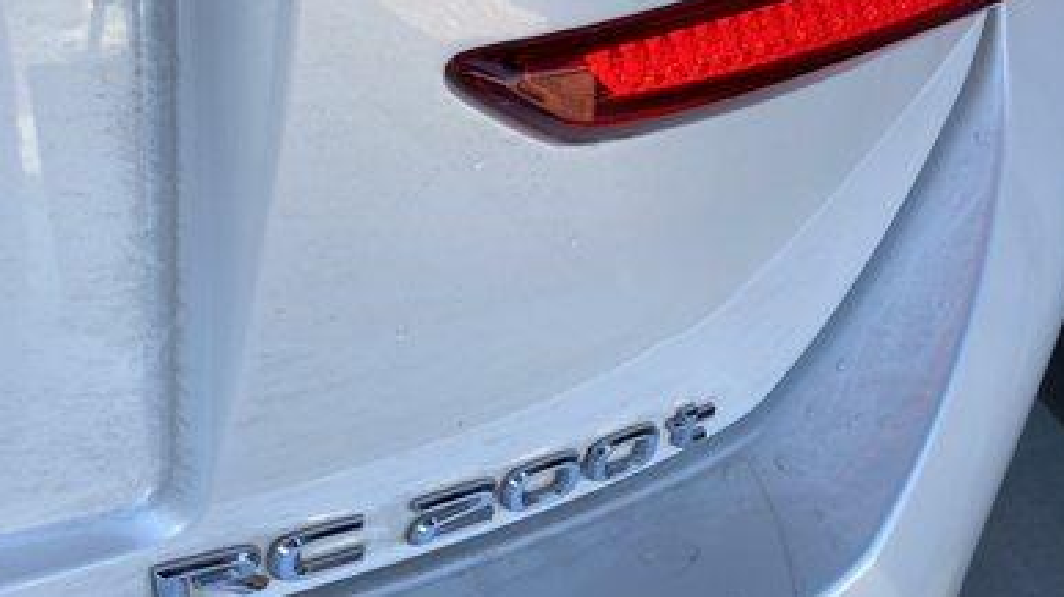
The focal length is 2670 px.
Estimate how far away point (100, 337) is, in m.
0.88
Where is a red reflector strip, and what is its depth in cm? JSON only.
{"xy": [815, 15], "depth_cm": 93.2}
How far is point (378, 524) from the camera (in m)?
0.98
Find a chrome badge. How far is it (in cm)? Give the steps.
Location: (427, 513)
Opposite edges: (152, 595), (707, 430)
Apparent size = √((707 - 152)² + (595 - 430)²) = 579 px
Real size ≈ 21.5 cm
Depth = focal length · real size / apparent size = 2670 · 21.5 / 579 = 99.1 cm
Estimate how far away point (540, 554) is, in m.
1.02
